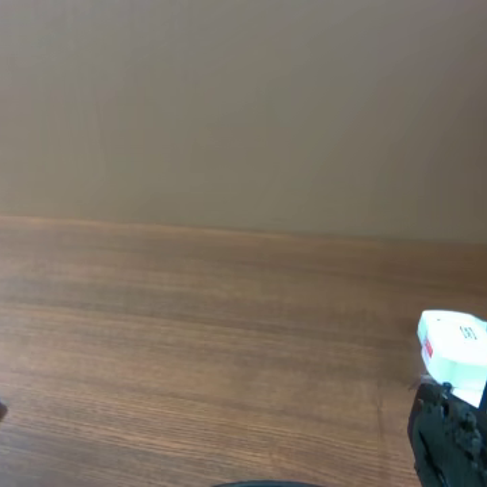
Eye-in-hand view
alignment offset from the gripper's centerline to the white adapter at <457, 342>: Right: 7 inches / down: 5 inches.
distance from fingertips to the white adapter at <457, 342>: 12 inches.
